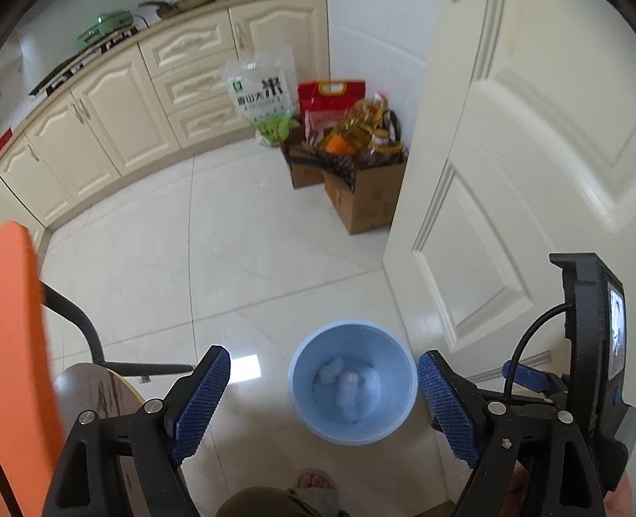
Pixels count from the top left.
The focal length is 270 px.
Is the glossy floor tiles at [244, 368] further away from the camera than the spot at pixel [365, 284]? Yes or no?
no
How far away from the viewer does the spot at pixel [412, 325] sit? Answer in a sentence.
Relative to the camera, the spot at pixel [412, 325] sits at a depth of 70 cm.
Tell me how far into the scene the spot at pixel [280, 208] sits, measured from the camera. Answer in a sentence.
Relative to the camera, the spot at pixel [280, 208] sits at a depth of 104 cm.
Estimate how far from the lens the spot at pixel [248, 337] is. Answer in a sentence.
The z-distance from the camera to the spot at pixel [248, 337] is 78 cm.
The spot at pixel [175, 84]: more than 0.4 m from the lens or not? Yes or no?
yes
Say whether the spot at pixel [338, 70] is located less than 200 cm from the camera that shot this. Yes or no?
yes
